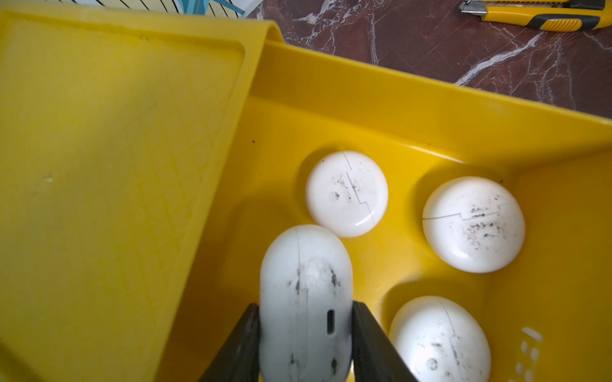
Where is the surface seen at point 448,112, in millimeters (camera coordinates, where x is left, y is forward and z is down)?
(-68, 101, -34)

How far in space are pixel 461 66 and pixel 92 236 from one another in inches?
15.56

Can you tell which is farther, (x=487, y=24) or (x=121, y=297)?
(x=487, y=24)

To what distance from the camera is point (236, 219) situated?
153 mm

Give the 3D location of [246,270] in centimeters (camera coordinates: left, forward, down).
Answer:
(4.1, 14.9, 5.3)

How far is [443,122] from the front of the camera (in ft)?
0.359

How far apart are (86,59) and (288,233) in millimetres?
142

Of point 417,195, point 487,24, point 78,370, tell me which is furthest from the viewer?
point 487,24

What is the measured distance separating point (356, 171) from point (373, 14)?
1.042 ft

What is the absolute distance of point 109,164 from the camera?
102mm

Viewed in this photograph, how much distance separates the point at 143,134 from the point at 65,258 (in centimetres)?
6.6

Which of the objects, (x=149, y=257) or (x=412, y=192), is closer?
(x=149, y=257)

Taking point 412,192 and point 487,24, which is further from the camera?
point 487,24

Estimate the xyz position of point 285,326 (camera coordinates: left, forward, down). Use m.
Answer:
(0.007, 0.076, 0.045)

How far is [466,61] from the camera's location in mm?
282

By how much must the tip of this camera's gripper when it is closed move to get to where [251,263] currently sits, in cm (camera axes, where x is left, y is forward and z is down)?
(3.7, 5.3, -0.3)

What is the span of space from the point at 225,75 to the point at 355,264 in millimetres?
122

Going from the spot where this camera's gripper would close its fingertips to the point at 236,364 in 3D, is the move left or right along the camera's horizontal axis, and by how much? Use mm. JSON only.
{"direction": "left", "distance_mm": 20}

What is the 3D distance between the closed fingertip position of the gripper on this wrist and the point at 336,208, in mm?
52

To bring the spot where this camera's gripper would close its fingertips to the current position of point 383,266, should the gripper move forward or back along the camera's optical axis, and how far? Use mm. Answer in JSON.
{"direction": "forward", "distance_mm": 41}

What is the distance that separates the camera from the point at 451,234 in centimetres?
11.5

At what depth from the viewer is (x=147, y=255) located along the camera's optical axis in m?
0.089

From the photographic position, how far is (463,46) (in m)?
0.285

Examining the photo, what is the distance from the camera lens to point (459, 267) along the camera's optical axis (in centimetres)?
11.7

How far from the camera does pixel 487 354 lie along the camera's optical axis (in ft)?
0.352

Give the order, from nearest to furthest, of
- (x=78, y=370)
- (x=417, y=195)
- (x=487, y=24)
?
1. (x=78, y=370)
2. (x=417, y=195)
3. (x=487, y=24)
